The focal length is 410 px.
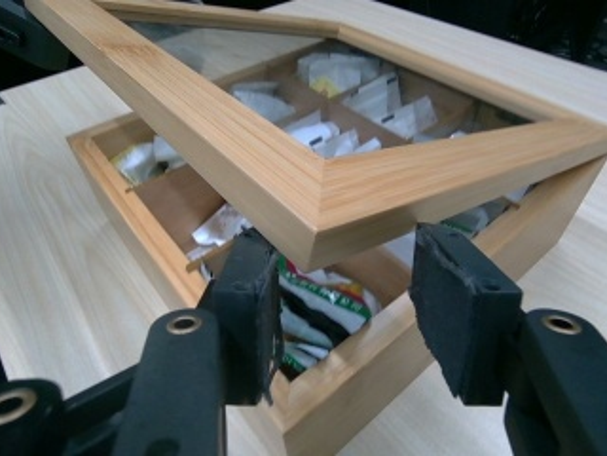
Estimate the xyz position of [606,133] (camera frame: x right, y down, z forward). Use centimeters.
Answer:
(15.7, -4.9, 21.0)

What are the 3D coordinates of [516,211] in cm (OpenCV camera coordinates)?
(10.2, -0.8, 19.4)

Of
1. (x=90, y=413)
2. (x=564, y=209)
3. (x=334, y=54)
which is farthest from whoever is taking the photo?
(x=334, y=54)

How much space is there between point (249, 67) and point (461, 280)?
0.23m

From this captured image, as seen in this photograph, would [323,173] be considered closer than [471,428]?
Yes

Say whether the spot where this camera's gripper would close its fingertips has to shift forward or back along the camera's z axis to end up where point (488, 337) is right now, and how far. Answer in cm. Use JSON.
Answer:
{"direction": "back", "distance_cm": 4.2}

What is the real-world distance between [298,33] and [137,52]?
0.20 meters

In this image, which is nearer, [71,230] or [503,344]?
[503,344]

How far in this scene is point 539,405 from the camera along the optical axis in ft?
0.21

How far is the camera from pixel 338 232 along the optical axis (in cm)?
8.3

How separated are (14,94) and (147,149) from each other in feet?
1.02

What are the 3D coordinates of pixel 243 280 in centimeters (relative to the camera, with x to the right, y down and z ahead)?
(-1.0, 0.9, 7.2)

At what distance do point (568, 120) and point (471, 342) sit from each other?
0.670 ft

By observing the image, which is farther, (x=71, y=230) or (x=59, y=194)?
(x=59, y=194)

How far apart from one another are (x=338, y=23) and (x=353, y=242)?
0.32 metres

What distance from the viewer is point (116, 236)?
0.981 feet

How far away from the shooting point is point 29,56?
0.21m

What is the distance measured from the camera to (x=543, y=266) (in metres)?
0.26

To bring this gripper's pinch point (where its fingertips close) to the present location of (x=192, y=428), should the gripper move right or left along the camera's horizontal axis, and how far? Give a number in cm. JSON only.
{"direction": "left", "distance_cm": 2.3}

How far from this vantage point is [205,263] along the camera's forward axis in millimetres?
182

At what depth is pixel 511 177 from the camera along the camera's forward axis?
0.15m

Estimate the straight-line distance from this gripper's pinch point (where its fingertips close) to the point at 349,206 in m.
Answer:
0.03

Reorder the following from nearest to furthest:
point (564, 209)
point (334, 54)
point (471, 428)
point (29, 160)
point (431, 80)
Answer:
point (471, 428), point (564, 209), point (431, 80), point (334, 54), point (29, 160)

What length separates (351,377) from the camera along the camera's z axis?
0.14m

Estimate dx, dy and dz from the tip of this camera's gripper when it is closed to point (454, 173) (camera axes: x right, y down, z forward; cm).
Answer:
(3.4, -2.2, 0.9)

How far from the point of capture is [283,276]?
172mm
